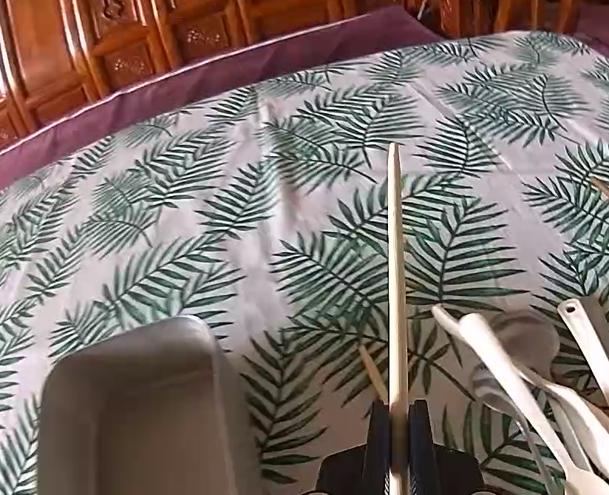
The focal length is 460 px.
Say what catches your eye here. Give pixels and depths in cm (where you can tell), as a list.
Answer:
- white tray (134, 435): 26.1 cm
- pale wooden chopstick (395, 287)

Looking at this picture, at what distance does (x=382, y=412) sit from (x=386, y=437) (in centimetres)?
1.4

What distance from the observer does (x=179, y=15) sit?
1.09 meters

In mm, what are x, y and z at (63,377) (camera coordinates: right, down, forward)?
(-156, 74, 251)

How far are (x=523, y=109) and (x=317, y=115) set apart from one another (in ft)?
0.75

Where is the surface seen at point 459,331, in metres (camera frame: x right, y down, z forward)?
(0.089, 0.048, 0.248)

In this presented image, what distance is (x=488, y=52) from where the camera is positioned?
56.4 cm

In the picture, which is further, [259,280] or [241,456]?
[259,280]

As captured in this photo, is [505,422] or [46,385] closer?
[505,422]

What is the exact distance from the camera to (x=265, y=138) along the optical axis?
48.4 cm

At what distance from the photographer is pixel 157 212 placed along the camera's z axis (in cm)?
43.5

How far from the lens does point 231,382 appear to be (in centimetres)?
24.5

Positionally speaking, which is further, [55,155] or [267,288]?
[55,155]

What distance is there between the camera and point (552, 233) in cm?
30.3

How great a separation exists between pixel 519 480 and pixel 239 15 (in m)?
1.22

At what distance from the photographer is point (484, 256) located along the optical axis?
302 mm

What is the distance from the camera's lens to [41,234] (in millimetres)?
475

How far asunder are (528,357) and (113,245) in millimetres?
371
